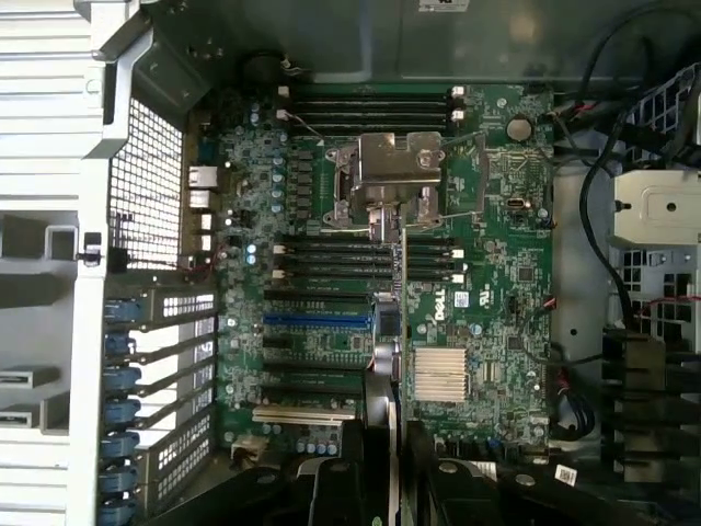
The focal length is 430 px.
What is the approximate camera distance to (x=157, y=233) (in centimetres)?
30.7

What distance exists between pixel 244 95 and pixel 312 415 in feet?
0.933

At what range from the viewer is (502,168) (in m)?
0.365

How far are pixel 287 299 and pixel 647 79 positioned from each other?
13.20 inches

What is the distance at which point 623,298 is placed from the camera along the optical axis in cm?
33.9

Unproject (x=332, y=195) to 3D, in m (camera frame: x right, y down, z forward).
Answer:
(-0.015, -0.063, 0.374)

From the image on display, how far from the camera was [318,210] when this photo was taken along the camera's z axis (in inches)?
14.75

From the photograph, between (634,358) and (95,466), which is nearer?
(95,466)

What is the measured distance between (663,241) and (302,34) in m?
0.285

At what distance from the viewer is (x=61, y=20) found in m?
0.420

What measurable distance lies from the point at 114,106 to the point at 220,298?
7.06 inches

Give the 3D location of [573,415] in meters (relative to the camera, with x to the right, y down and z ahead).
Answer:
(0.188, 0.124, 0.358)

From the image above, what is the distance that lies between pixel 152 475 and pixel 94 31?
0.883ft

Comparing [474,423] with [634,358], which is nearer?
[634,358]

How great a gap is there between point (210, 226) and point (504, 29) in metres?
0.267

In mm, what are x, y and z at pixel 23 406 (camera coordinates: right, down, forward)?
(-302, 128, 395)

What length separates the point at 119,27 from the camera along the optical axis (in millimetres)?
236

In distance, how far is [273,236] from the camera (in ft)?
1.236

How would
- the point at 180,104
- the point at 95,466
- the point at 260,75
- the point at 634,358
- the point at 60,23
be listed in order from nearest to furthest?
the point at 95,466 < the point at 634,358 < the point at 180,104 < the point at 260,75 < the point at 60,23

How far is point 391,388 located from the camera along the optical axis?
5.39 inches

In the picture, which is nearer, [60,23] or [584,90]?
[584,90]

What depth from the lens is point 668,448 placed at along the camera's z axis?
278 mm

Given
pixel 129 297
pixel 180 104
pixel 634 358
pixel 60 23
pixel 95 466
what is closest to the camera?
pixel 95 466
